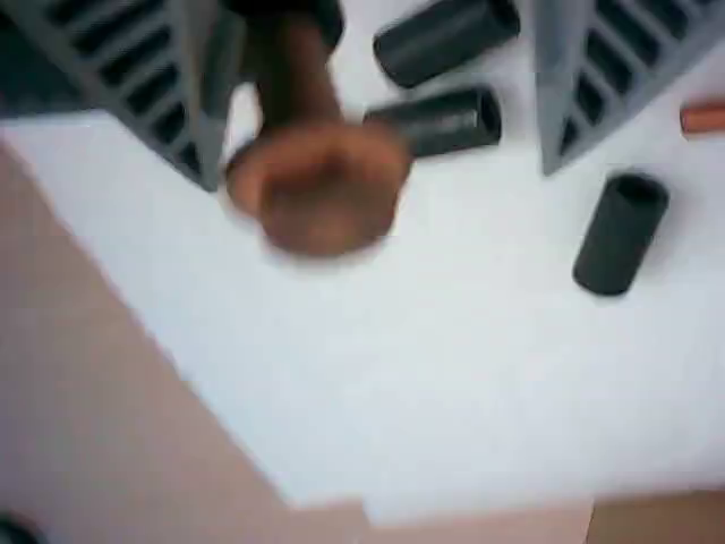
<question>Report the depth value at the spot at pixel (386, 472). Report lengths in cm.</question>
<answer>Close to 27.1 centimeters.</answer>
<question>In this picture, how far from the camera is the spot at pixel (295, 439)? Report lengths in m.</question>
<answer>Around 0.275 meters.</answer>
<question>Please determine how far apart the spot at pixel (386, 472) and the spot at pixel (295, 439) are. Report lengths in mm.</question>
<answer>Straight line: 52 millimeters.</answer>
